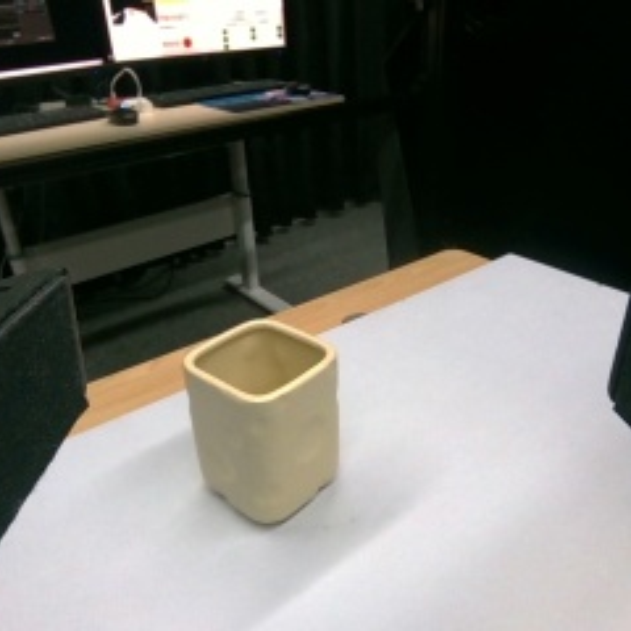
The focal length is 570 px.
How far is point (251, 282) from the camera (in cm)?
210.8
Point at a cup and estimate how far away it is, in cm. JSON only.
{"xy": [264, 416], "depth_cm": 33.1}
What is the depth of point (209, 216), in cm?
198.5
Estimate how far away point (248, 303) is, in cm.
210.2
